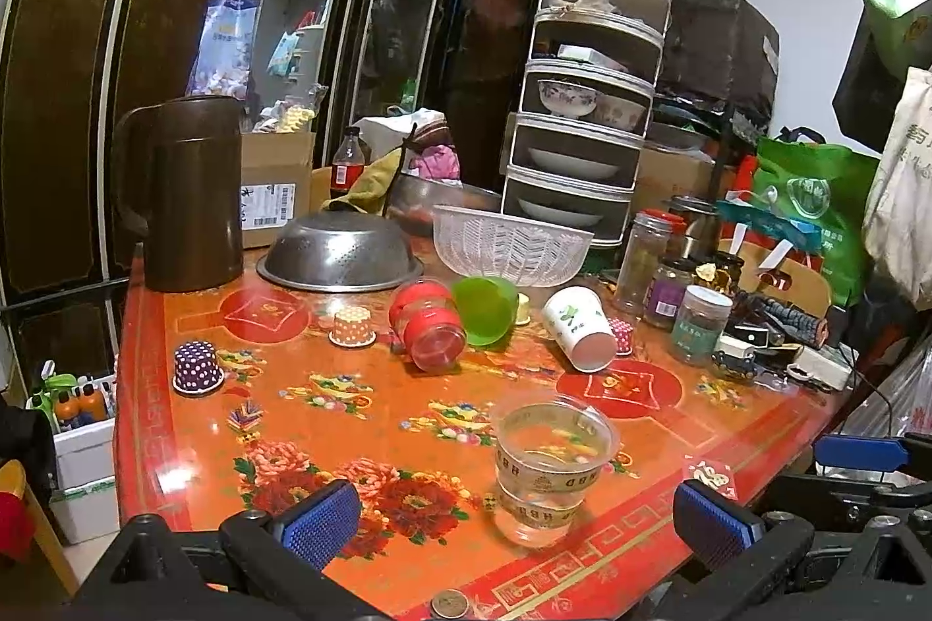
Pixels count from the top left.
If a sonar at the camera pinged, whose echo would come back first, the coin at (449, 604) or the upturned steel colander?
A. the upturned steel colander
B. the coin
B. the coin
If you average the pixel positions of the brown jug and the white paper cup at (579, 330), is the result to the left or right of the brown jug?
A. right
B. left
A. right
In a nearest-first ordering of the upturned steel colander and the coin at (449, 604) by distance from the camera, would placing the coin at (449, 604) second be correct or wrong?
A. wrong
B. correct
A. wrong
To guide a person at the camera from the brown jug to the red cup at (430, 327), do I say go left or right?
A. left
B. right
B. right
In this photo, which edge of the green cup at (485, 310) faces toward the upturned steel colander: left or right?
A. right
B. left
B. left
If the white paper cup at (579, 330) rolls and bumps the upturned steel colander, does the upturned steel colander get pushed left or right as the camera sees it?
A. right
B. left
B. left
